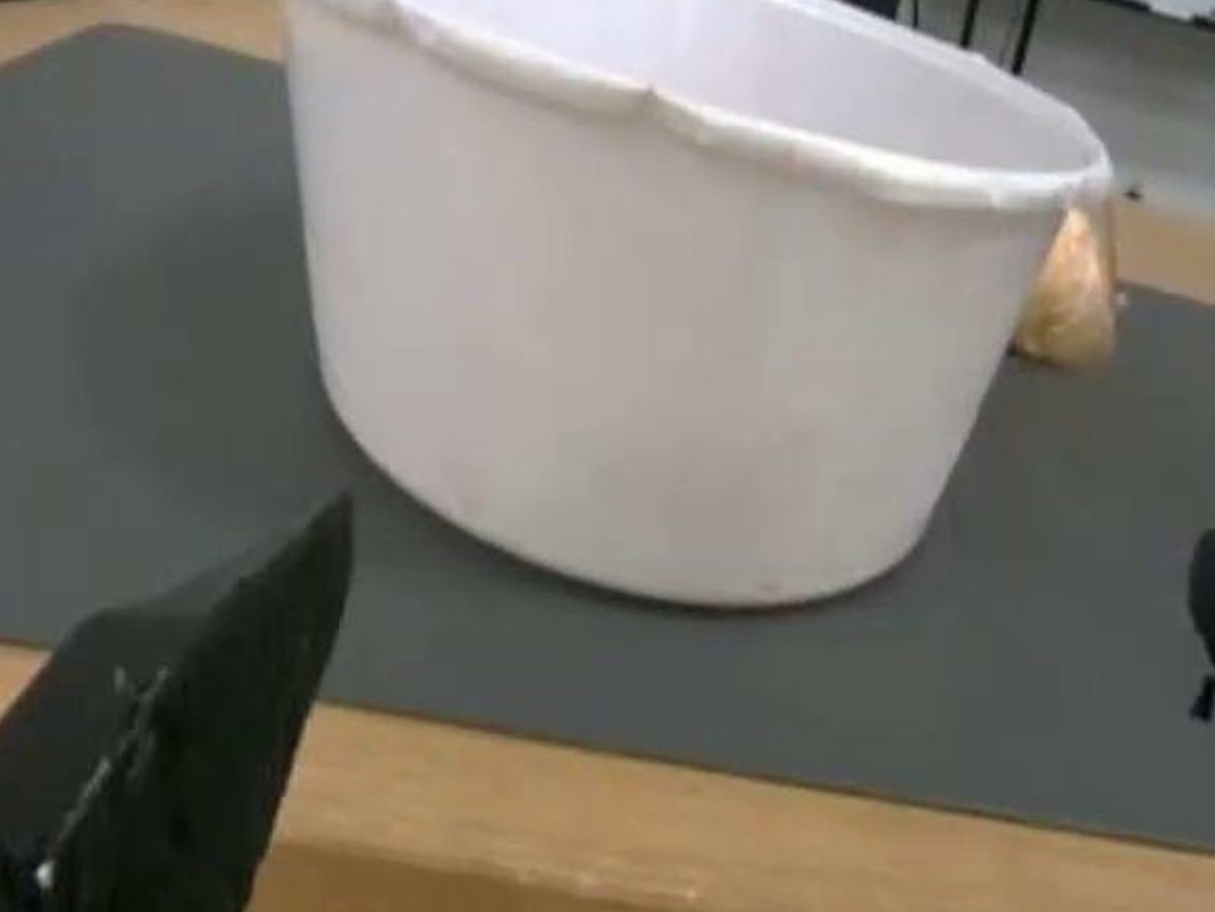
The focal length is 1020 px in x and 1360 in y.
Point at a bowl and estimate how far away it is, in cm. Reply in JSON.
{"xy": [629, 273], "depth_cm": 20.2}
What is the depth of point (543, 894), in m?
0.189
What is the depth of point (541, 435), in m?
0.224
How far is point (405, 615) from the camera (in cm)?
22.7
